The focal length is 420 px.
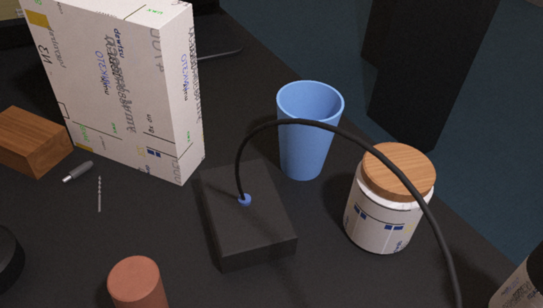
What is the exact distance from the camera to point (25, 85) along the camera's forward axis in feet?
2.19

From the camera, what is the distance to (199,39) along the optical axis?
2.546 ft

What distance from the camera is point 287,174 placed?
0.55m

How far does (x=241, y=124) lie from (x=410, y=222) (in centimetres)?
29.4

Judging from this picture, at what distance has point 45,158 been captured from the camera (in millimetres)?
529

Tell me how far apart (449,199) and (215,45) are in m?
1.25

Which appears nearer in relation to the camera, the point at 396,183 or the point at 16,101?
the point at 396,183

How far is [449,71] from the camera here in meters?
1.51

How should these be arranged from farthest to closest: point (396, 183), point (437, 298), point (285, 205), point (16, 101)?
1. point (16, 101)
2. point (285, 205)
3. point (437, 298)
4. point (396, 183)

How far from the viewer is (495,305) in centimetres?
37.9

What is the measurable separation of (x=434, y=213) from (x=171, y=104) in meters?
0.34

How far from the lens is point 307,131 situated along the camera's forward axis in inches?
18.80

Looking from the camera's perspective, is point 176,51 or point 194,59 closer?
point 176,51

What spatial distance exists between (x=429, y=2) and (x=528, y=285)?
135.3 cm

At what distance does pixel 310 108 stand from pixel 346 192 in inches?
4.68

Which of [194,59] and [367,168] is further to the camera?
[194,59]

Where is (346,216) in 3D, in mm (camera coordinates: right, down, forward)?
(87, 72, 485)

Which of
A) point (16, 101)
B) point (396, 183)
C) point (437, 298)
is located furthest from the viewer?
point (16, 101)

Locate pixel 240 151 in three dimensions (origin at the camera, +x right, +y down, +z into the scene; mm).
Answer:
(-28, -2, 381)

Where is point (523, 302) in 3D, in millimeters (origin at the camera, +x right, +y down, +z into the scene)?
(207, 122, 342)

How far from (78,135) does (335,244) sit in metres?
0.36

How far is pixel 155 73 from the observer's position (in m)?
0.42

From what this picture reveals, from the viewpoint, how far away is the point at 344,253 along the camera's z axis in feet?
1.56
